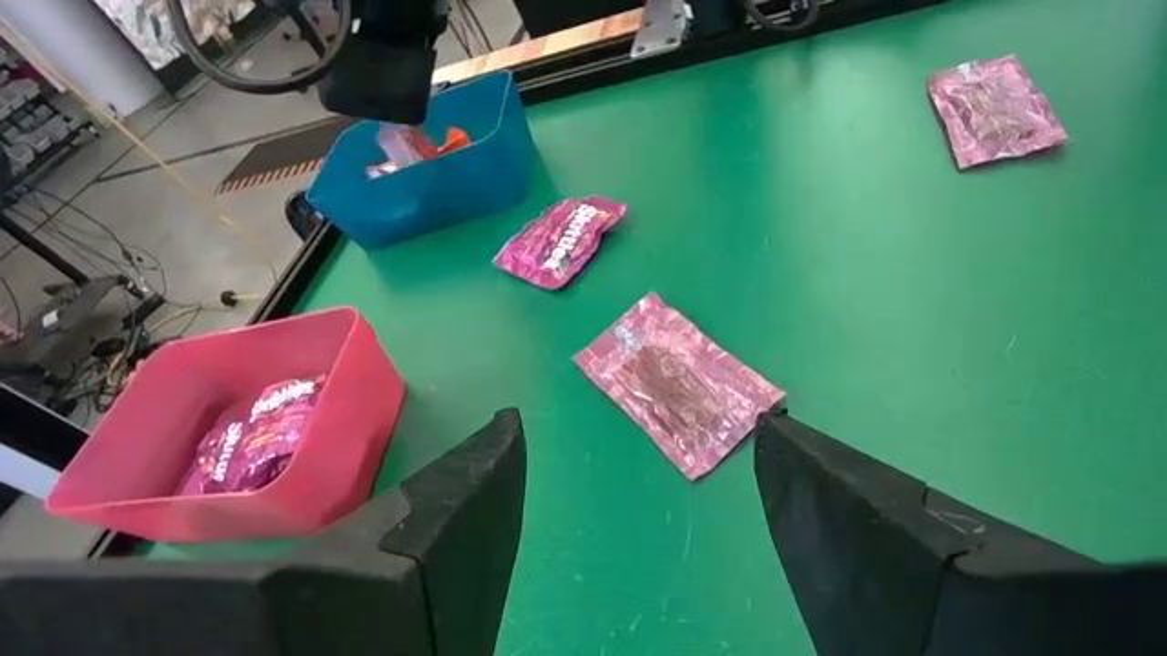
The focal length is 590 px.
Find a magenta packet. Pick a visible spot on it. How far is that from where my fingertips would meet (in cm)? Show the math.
Where the fingertips would meet: at (643, 436), depth ≈ 11.0 cm
Magenta packet: at (560, 237), depth ≈ 42.6 cm
Ahead = object depth − fingertip depth = 42.6 − 11.0 = 31.6 cm
Right of the fingertips ≈ -3.0 cm
Down from the fingertips ≈ -8.8 cm
Total distance = √(ahead² + right² + down²) = √(31.6² + (-3.0)² + (-8.8)²) = 32.9 cm
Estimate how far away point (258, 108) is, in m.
4.07
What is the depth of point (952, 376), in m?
0.27
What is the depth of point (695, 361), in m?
0.32
